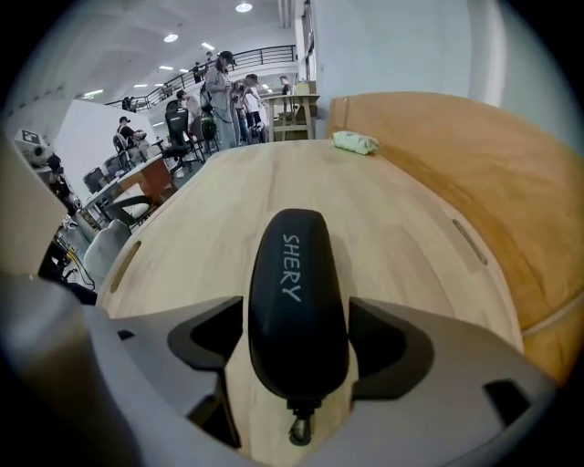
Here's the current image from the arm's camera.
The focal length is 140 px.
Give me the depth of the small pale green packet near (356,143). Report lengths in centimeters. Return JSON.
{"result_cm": 41.5}

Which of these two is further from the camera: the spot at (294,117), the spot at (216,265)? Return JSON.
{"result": "spot at (294,117)"}

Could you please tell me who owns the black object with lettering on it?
I'm sorry, but I can't tell from the photo who owns it.

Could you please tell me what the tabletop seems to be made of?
The tabletop seems to be made of light-coloured wood.

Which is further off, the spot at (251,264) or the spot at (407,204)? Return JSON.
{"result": "spot at (407,204)"}

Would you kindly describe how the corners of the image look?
The corners of the image are dark, with a rounded vignette like that of a wide-angle lens.

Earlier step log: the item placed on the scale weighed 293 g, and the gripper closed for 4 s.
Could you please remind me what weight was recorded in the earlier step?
It was 293 g.

